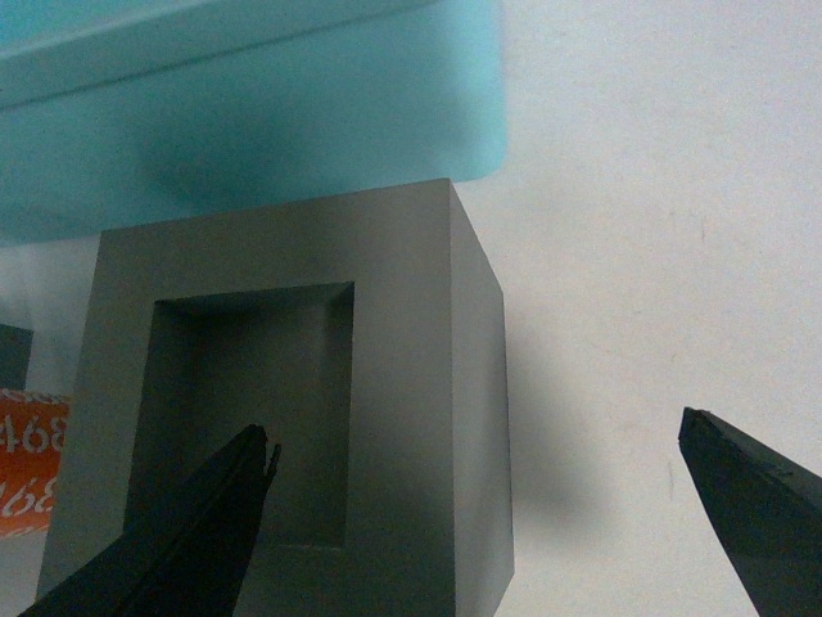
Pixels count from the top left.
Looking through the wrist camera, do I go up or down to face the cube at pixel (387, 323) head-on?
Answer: up
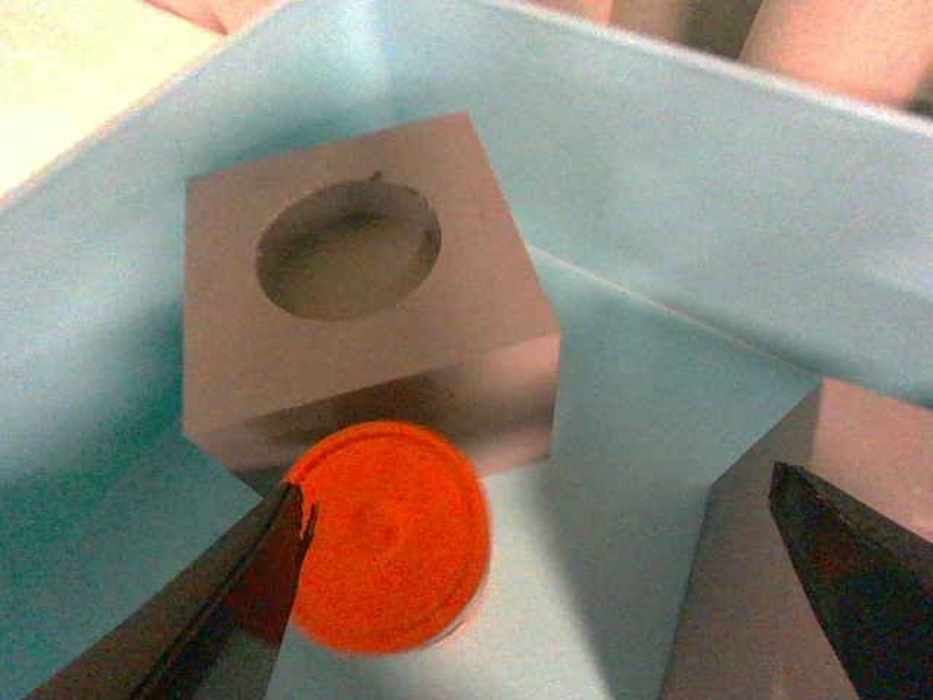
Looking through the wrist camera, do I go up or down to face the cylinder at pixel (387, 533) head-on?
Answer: down
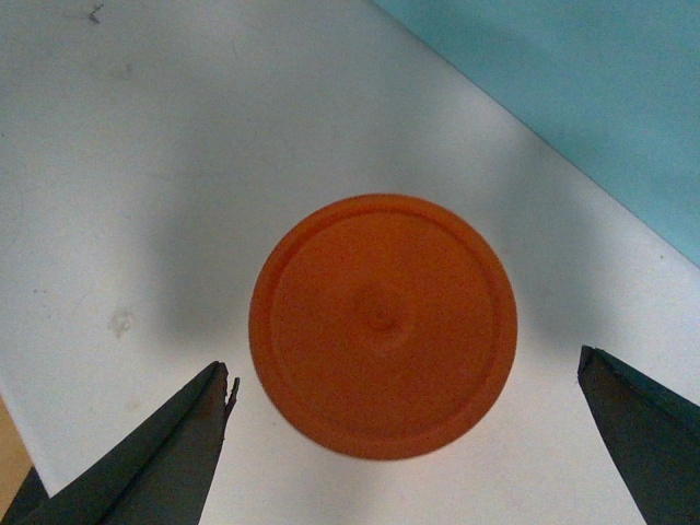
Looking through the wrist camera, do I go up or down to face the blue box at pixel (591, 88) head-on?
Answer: up
